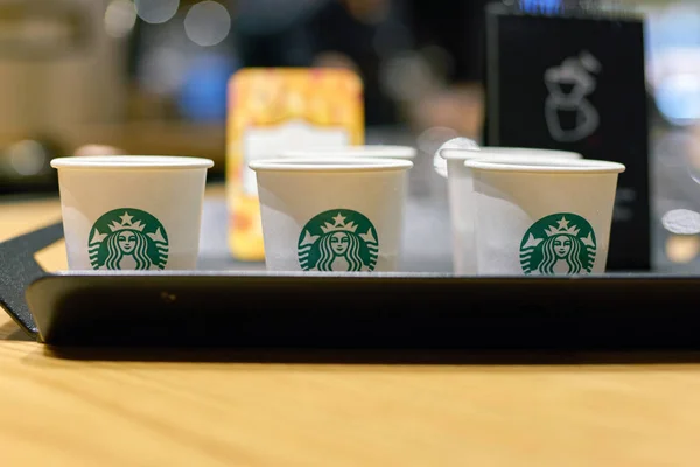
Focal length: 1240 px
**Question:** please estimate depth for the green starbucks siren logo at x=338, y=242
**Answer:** about 18.6 inches

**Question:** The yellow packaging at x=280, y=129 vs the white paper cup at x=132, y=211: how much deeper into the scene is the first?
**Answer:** about 9.1 inches

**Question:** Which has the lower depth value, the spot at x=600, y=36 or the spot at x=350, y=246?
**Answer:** the spot at x=350, y=246

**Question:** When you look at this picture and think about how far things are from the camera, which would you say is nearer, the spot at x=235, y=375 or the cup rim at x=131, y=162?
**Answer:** the spot at x=235, y=375

